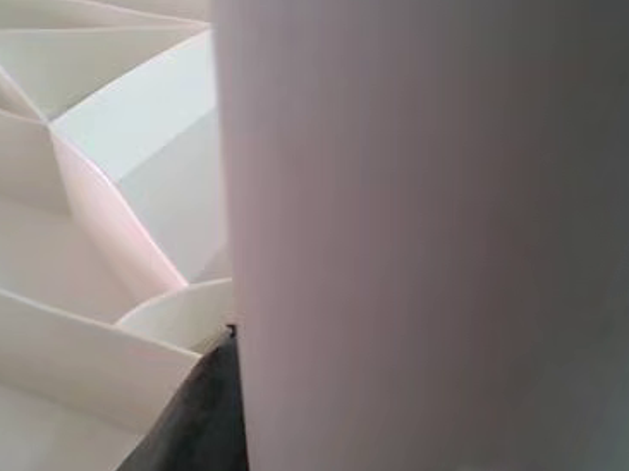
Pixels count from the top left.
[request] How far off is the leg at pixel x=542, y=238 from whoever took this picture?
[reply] about 0.049 meters
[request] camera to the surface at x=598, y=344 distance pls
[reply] about 0.052 meters
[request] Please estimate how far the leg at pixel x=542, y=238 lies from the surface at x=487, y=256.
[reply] about 0.004 meters
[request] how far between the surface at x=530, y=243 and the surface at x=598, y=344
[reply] about 0.011 meters
